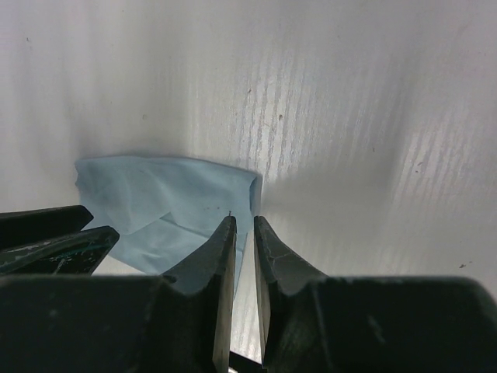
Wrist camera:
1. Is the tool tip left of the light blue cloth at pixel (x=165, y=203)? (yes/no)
no
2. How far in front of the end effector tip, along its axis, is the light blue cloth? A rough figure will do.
The light blue cloth is 3 cm ahead.
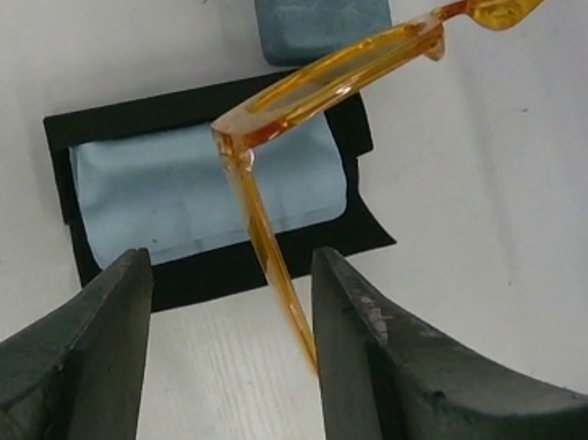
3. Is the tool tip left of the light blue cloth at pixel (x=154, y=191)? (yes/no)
no
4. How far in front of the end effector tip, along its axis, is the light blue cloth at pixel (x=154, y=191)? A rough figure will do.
The light blue cloth at pixel (x=154, y=191) is 12 cm ahead.
